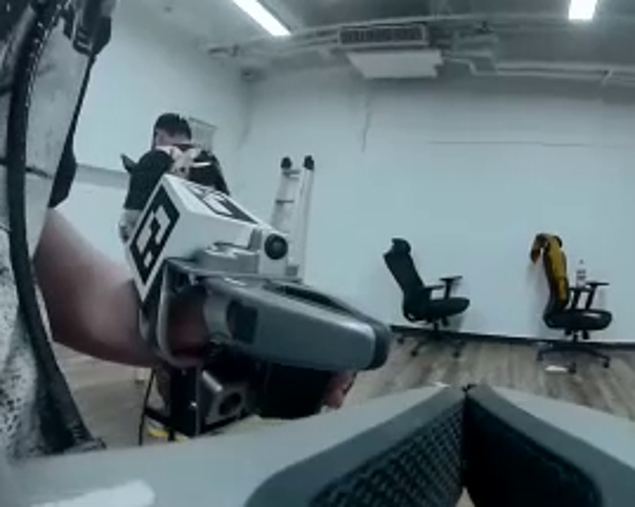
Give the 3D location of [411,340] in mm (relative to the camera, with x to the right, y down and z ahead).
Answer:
(976, 971, 3799)

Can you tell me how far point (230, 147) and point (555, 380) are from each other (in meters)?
4.792

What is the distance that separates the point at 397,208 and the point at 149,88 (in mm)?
3075

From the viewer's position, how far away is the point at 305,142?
14.979 feet

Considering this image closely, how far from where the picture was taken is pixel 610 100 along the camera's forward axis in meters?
2.581

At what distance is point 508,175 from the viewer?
3203mm

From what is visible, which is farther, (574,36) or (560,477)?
(574,36)

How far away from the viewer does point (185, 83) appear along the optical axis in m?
4.253

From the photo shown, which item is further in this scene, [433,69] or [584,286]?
[433,69]

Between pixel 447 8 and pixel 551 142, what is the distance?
177.1 centimetres

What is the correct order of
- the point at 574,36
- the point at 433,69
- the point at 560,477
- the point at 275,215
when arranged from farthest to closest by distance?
the point at 275,215 → the point at 433,69 → the point at 574,36 → the point at 560,477

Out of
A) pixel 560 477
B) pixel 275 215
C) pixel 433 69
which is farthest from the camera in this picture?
pixel 275 215

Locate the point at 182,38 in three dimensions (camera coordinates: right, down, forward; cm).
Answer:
(-176.0, -242.4, 404.5)

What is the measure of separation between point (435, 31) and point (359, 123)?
1398 mm

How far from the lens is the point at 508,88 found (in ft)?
10.426

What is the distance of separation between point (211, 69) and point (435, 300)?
393.8cm

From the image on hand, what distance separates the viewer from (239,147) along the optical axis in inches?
201.38

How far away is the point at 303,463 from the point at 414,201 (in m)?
3.877

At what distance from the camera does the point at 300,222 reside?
455.3cm

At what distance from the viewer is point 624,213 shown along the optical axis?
8.381 ft

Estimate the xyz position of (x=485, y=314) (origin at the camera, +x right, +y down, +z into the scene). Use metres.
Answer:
(1.638, 0.662, 3.319)

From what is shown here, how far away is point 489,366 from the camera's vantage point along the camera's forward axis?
10.203 feet
